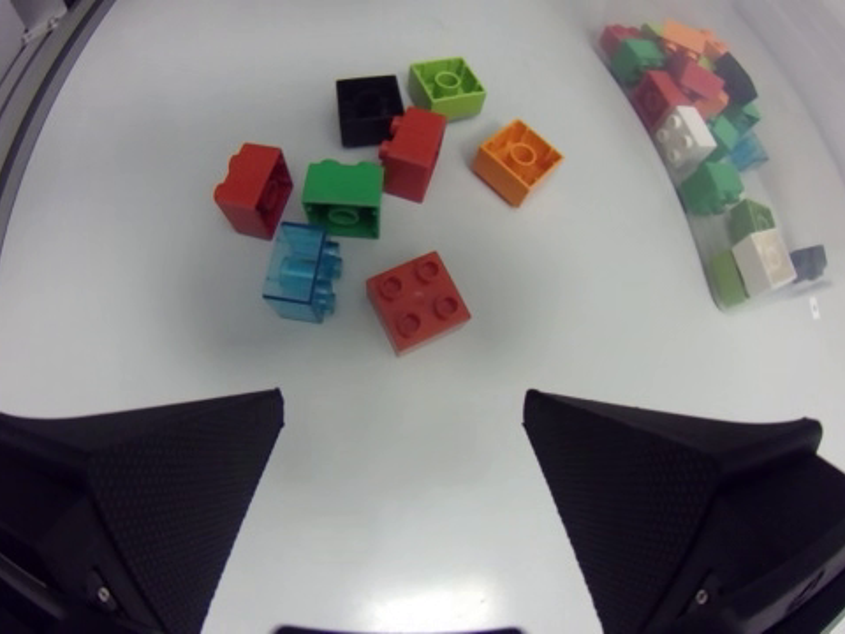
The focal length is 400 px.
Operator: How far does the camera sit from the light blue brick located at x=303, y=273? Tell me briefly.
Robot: Approximately 14.4 centimeters.
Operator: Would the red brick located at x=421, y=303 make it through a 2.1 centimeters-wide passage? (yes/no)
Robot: no
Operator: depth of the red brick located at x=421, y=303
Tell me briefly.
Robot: I'd estimate 15.6 centimeters.
